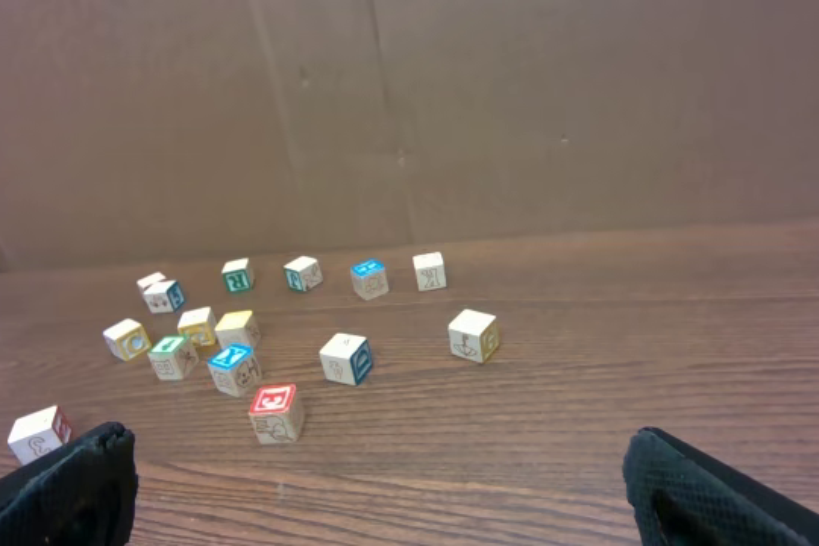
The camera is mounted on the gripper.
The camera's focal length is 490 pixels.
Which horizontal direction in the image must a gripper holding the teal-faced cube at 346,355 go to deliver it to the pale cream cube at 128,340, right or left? left
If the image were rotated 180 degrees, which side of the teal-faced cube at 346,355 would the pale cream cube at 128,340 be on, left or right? right
